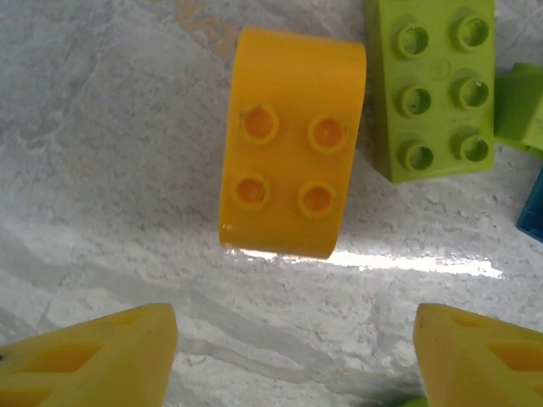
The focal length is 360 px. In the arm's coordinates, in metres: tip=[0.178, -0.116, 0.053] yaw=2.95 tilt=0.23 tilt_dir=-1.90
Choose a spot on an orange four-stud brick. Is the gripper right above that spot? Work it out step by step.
Orange four-stud brick: pixel (291, 181)
Going straight down, the gripper lands at: (290, 257)
Error right in the image ≈ -0.001 m
Error up in the image ≈ 0.036 m
Image right, in the arm's axes = (cos(yaw), sin(yaw)) = (cos(2.95), sin(2.95)) = (-0.982, 0.190)
Image up, in the arm's axes = (-sin(yaw), cos(yaw)) = (-0.190, -0.982)
Move = error right × image right + error up × image up = -0.001 × (-0.982, 0.190) + 0.036 × (-0.190, -0.982) = (-0.006, -0.036) m
Goal = tip + move = (0.178, -0.116) + (-0.006, -0.036) = (0.172, -0.152) m
Distance to move = √((-0.006)² + (-0.036)²) = 0.036 m
Lined up (within 0.02 m)? 0.036 ≥ 0.02, so no
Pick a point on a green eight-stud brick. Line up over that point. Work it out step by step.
Green eight-stud brick: pixel (435, 70)
Going straight down, the gripper lands at: (290, 257)
Error right in the image ≈ 0.040 m
Error up in the image ≈ 0.065 m
Image right, in the arm's axes = (cos(yaw), sin(yaw)) = (cos(2.95), sin(2.95)) = (-0.982, 0.190)
Image up, in the arm's axes = (-sin(yaw), cos(yaw)) = (-0.190, -0.982)
Move = error right × image right + error up × image up = 0.040 × (-0.982, 0.190) + 0.065 × (-0.190, -0.982) = (-0.052, -0.056) m
Goal = tip + move = (0.178, -0.116) + (-0.052, -0.056) = (0.126, -0.172) m
Distance to move = √((-0.052)² + (-0.056)²) = 0.076 m
Lined up already (within 0.02 m)? 0.076 ≥ 0.02, so no
